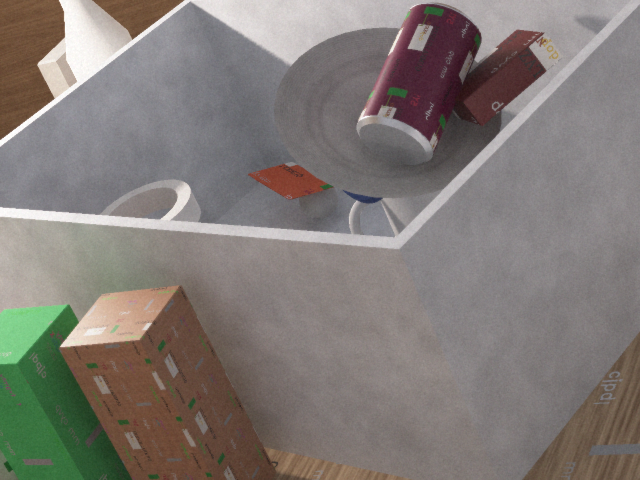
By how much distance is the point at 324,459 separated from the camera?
125.3 cm

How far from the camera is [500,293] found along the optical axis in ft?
3.636

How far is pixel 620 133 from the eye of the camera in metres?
1.203

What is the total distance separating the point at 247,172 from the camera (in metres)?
1.730

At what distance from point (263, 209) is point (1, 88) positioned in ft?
11.092

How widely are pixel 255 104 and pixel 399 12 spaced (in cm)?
27.2

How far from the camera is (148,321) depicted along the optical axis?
1.151 meters

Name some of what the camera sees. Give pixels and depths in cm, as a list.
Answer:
- card (290, 180): 160.0 cm
- box (504, 75): 125.3 cm

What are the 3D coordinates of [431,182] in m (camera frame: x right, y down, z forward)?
(0.090, -0.046, 1.272)

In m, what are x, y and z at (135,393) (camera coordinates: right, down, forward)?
(-0.136, 0.114, 1.167)

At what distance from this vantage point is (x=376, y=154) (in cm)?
130.2

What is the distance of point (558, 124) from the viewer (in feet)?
3.759

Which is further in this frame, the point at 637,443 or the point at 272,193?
the point at 272,193

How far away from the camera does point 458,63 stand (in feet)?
4.170

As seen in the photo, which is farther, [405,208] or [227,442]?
[405,208]

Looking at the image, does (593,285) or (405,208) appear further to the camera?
(405,208)

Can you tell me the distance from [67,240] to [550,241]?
405mm

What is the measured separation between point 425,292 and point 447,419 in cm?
11.2
